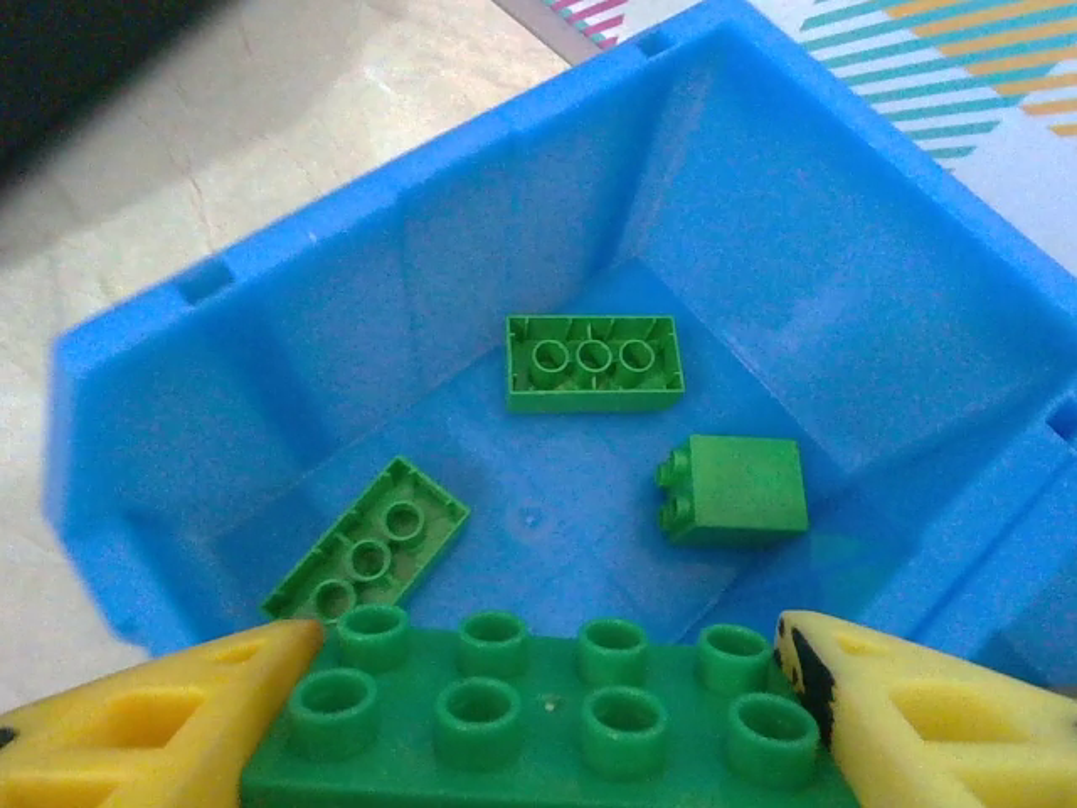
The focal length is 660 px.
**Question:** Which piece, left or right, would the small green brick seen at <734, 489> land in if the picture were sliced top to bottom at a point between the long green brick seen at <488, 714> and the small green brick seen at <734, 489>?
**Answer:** Right.

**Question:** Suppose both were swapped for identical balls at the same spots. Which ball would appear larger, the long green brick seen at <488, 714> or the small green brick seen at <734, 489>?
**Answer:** The long green brick.

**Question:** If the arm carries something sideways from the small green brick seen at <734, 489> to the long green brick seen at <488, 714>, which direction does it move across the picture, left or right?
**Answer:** Left.

